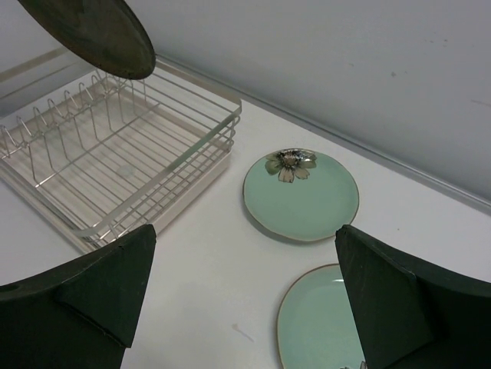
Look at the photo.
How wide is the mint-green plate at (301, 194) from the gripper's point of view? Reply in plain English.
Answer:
198 mm wide.
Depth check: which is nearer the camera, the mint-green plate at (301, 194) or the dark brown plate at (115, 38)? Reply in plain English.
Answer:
Closer: the dark brown plate
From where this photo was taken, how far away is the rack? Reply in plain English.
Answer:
It's 570 mm away.
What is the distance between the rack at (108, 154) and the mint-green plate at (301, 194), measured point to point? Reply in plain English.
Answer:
Best guess: 368 mm.
